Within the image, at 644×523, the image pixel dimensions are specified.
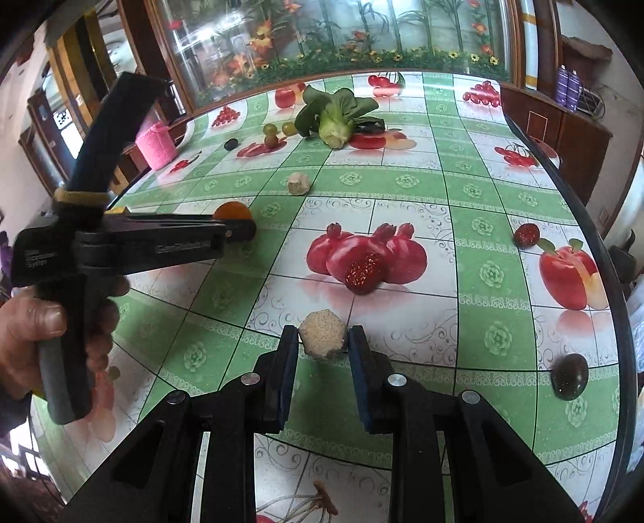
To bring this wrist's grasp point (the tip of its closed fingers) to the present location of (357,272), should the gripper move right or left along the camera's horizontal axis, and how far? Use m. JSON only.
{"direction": "right", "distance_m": 0.022}

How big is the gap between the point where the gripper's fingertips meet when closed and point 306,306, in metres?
0.035

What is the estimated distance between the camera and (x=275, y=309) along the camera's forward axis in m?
0.164

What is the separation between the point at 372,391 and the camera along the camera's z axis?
0.073m

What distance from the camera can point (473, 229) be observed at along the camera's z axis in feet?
0.560

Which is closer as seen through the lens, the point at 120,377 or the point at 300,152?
the point at 120,377

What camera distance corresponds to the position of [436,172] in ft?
0.741

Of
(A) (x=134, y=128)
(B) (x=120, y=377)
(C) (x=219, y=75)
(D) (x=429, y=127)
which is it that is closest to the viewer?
(A) (x=134, y=128)

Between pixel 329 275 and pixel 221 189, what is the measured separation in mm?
207

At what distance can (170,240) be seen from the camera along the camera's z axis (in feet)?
0.316

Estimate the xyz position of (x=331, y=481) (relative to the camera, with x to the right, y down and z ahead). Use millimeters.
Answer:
(6, 107, 90)

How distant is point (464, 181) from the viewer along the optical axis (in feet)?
0.690

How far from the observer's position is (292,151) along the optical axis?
31.7 centimetres

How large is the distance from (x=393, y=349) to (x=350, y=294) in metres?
0.047

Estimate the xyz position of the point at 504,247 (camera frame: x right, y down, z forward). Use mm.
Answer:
(145, -16, 154)

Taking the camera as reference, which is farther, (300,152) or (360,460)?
(300,152)

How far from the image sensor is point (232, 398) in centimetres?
6.5

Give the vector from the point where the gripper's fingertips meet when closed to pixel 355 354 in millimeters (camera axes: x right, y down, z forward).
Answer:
(13, -2, -33)

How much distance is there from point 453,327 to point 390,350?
0.137 ft

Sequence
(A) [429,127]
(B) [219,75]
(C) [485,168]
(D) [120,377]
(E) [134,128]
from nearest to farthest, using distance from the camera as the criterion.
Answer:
(E) [134,128] < (D) [120,377] < (C) [485,168] < (A) [429,127] < (B) [219,75]

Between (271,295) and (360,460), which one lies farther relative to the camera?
(271,295)

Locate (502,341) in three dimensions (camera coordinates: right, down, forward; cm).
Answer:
(11.0, 4.4, 11.5)

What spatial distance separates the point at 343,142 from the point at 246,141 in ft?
0.690

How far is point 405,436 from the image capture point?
0.165ft

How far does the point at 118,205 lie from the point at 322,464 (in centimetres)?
59.2

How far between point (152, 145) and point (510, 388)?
0.668 m

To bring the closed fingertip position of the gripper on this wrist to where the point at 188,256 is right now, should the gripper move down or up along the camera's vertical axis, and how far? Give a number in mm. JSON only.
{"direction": "up", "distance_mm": 43}
